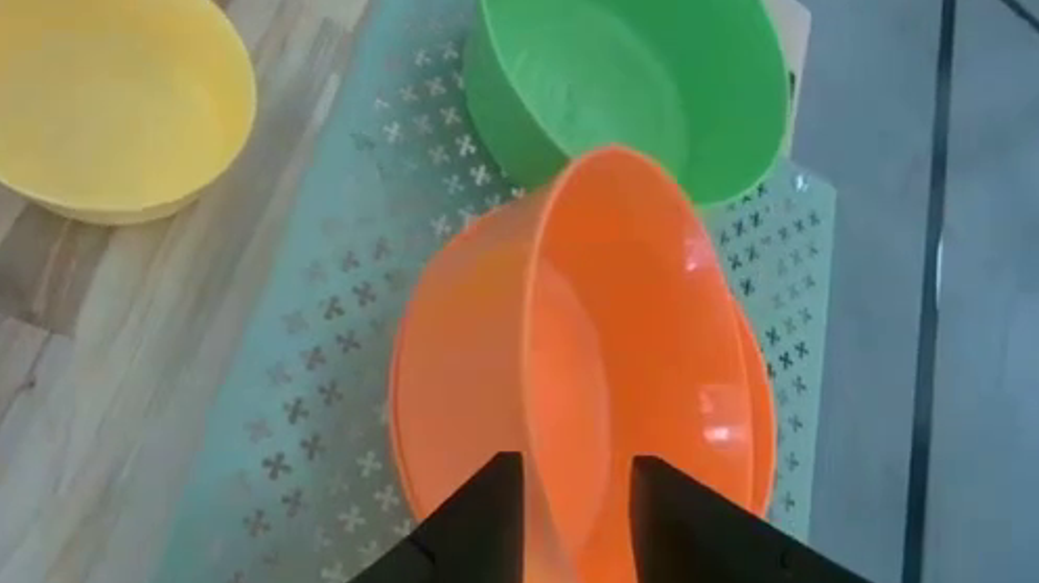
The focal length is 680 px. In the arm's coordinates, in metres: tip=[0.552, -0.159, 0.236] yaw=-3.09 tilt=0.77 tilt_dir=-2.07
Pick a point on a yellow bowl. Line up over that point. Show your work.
Yellow bowl: pixel (84, 78)
Spot straight below the gripper: (390, 515)
Error right in the image: about -0.116 m
Error up in the image: about 0.197 m
Image right, in the arm's axes = (cos(yaw), sin(yaw)) = (cos(-3.09), sin(-3.09)) = (-0.999, -0.052)
Image up, in the arm's axes = (-sin(yaw), cos(yaw)) = (0.052, -0.999)
Move = error right * image right + error up * image up = -0.116 * (-0.999, -0.052) + 0.197 * (0.052, -0.999) = (0.126, -0.191) m
New position = tip + move = (0.552, -0.159) + (0.126, -0.191) = (0.678, -0.350) m
Length of the move = sqrt(0.126^2 + (-0.191)^2) = 0.229 m
Already lined up (within 0.02 m)? 0.229 >= 0.02, so no
